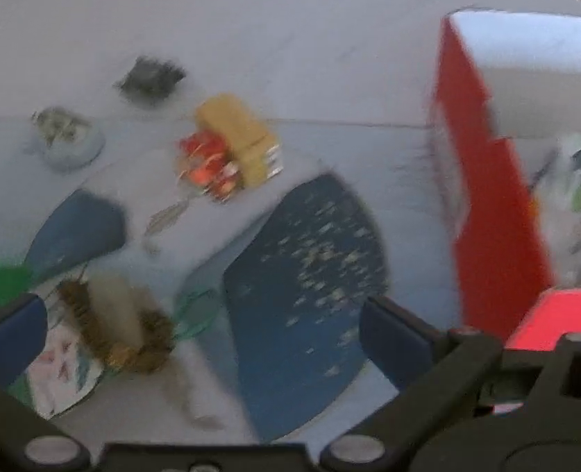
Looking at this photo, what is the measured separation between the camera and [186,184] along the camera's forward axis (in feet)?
1.219

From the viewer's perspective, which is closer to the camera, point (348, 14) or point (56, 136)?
point (56, 136)

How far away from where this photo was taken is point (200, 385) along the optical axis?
278 mm

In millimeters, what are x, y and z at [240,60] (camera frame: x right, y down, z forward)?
(-44, -164, 464)

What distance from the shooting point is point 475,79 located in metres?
0.265

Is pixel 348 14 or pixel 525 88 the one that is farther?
pixel 348 14

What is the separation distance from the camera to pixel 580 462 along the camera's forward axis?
0.177 ft

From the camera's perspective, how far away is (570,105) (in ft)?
1.171

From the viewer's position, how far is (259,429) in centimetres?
26.3

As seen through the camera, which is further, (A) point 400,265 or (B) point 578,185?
(A) point 400,265

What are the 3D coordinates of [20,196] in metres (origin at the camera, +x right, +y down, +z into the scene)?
(-0.212, -0.028, 0.370)

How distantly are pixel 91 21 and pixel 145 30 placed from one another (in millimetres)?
85

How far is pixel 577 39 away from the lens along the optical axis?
12.32 inches

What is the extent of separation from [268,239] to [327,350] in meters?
0.088

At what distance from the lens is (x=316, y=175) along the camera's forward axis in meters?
0.371

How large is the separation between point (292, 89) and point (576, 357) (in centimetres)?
38.1

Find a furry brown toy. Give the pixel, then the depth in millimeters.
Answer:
(117, 318), 276 millimeters

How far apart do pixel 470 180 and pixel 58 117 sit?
1.089 feet
